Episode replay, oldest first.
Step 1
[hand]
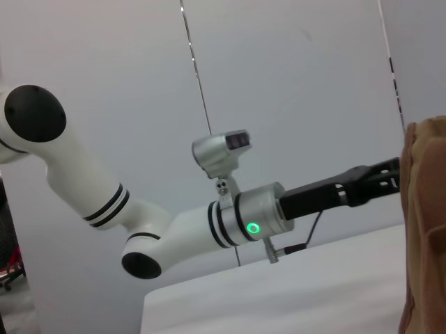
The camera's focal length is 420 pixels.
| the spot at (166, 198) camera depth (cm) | 82.4 |
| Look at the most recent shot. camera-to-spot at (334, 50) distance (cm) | 82.6 |
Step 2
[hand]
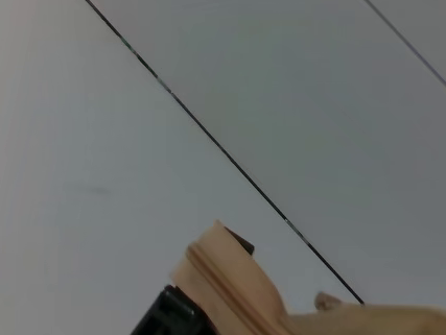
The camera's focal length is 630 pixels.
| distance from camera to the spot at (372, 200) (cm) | 62.3 |
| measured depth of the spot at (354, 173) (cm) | 61.9 |
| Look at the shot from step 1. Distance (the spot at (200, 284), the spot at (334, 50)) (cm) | 51.6 |
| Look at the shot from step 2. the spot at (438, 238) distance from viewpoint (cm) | 61.9 |
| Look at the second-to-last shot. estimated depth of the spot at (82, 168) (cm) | 51.0 |
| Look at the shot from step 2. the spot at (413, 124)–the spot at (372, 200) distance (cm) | 8.5 |
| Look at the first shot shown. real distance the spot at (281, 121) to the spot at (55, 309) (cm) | 56.4 |
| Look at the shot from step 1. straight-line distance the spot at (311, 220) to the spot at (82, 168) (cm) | 49.1 |
